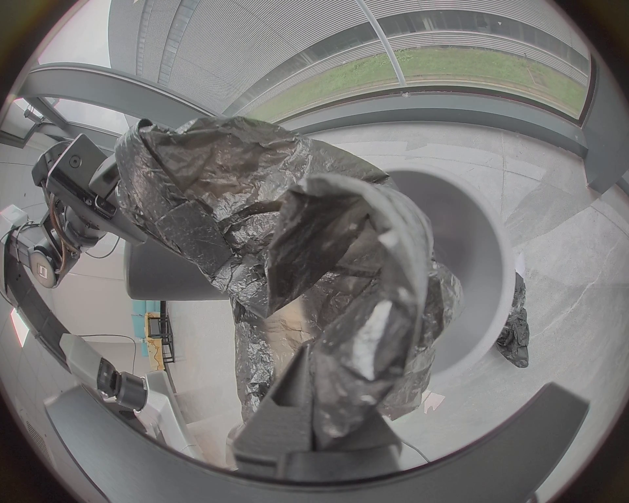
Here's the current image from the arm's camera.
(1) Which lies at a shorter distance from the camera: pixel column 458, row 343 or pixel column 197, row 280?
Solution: pixel column 458, row 343
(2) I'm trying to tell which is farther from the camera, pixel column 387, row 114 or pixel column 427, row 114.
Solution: pixel column 387, row 114
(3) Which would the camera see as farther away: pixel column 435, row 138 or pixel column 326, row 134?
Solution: pixel column 326, row 134
